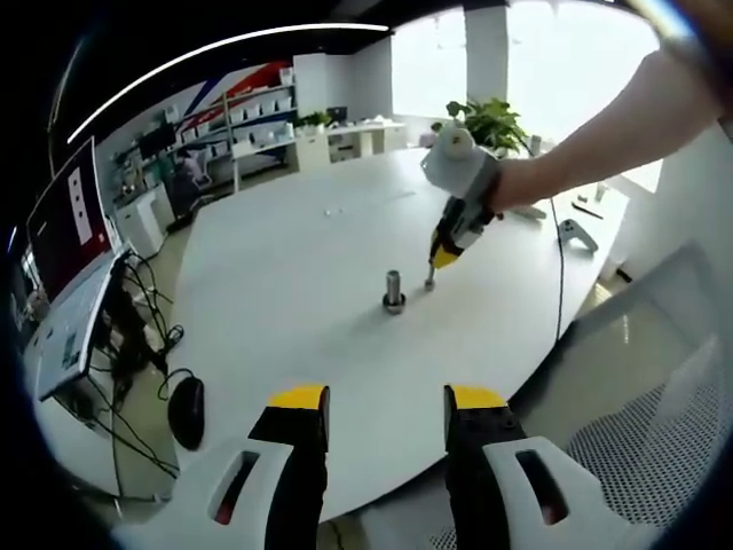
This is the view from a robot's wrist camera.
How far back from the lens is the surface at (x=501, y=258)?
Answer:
46.2cm.
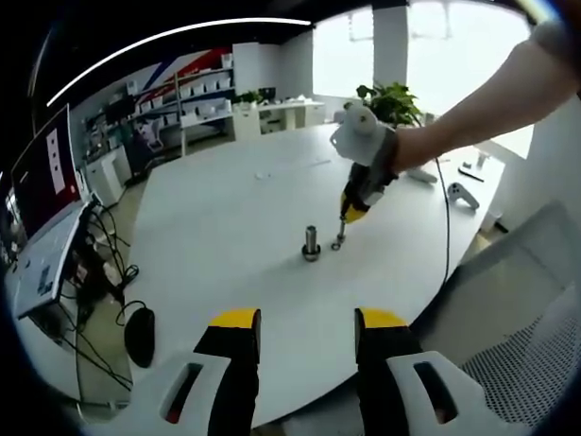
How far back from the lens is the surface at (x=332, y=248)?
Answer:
38.7cm.
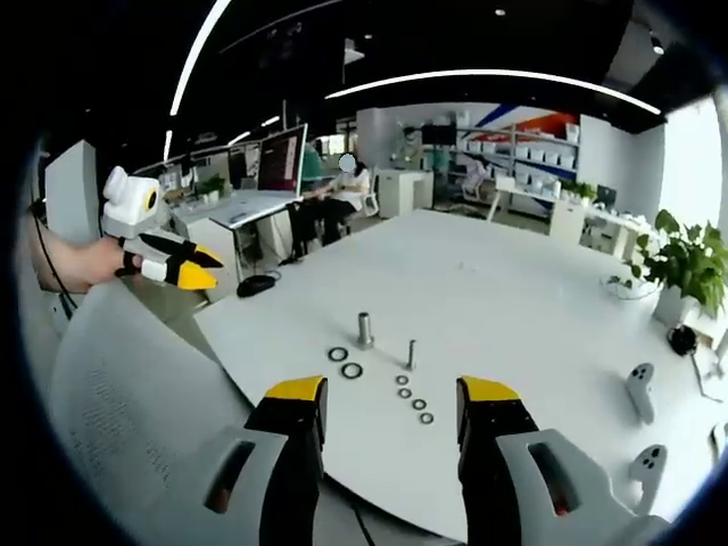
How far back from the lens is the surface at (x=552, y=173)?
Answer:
366.9cm.
